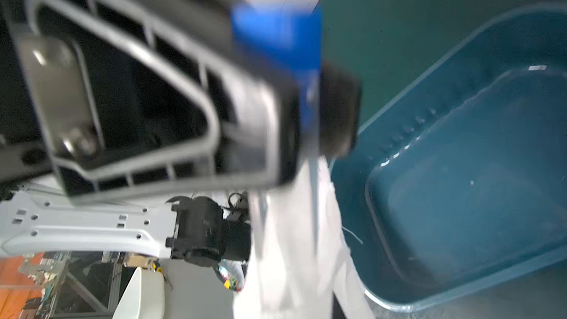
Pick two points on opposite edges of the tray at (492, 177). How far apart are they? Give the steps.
True span ≈ 17.0 cm
Opposite edges: (460, 43), (544, 266)
Apparent span = √((544 − 460)² + (266 − 43)²) = 238 px
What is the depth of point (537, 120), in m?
0.226
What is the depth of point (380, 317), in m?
0.270
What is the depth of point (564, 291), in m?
0.186
